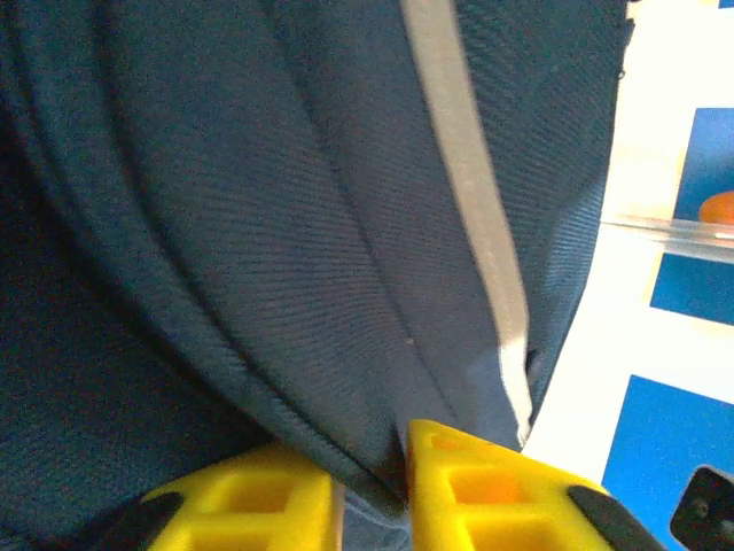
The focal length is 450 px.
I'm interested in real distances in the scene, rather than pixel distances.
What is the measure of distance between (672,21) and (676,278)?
42.0 centimetres

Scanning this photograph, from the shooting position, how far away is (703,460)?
0.607m

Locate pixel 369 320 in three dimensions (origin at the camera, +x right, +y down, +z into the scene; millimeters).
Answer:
(0, 8, 81)

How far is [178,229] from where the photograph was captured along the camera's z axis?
0.049 metres

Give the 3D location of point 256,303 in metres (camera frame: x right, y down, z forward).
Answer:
(-0.014, 0.004, 0.058)

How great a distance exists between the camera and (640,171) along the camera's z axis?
0.633m

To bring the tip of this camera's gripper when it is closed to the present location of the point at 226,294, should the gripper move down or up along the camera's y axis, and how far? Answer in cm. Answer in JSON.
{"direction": "up", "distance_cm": 3.2}

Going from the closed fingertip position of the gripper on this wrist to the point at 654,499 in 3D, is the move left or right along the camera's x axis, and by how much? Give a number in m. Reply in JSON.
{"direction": "right", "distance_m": 0.393}

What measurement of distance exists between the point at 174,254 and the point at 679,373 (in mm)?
787

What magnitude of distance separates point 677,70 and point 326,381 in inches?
22.52

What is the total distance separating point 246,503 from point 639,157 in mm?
691

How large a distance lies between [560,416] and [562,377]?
0.061 metres

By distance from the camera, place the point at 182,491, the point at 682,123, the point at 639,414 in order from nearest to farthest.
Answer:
the point at 182,491
the point at 682,123
the point at 639,414

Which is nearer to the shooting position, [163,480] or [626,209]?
[163,480]

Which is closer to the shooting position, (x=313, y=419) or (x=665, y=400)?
(x=313, y=419)

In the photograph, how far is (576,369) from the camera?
0.716 meters

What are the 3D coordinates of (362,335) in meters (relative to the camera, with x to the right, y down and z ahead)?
(-0.001, 0.011, 0.079)

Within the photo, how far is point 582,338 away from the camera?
731 mm

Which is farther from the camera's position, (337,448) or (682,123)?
(682,123)

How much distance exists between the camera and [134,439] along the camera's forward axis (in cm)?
6.1

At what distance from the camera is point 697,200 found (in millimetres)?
640

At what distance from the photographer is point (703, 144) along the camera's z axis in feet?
1.787

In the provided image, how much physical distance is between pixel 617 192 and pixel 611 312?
192mm

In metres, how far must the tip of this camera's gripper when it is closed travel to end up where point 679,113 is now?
0.599

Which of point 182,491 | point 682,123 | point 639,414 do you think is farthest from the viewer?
point 639,414

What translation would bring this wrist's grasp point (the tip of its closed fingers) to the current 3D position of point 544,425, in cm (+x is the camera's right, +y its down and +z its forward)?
(27.6, 20.1, 61.1)

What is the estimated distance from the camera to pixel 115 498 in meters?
0.062
